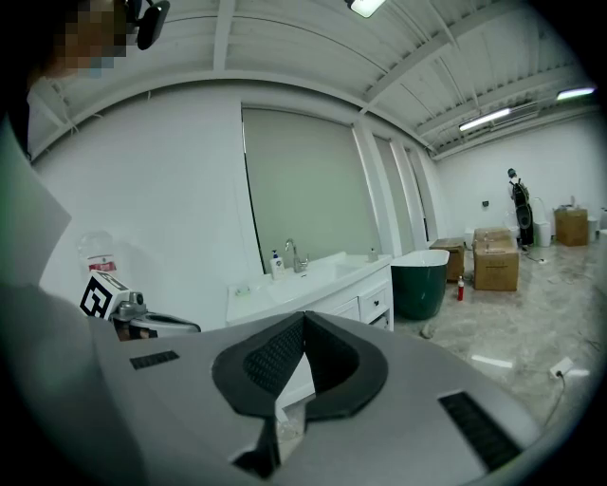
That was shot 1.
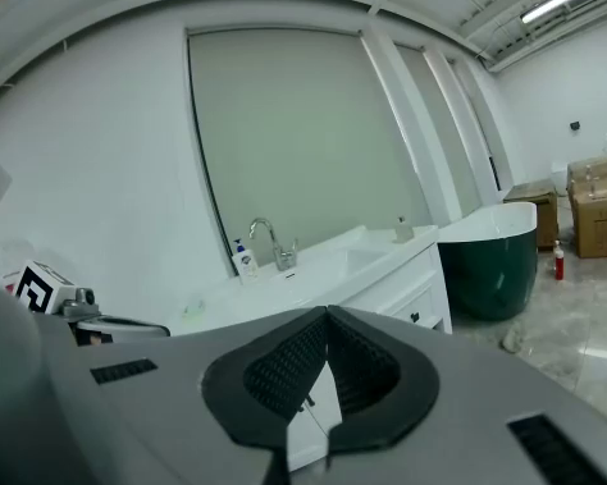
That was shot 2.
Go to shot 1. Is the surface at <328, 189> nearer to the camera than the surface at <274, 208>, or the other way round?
surface at <274, 208>
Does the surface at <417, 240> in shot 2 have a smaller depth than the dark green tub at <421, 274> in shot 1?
yep
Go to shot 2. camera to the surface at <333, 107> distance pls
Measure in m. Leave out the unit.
1.20
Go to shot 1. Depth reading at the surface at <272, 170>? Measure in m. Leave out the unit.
1.28
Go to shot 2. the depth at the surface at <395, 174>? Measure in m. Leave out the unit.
1.37
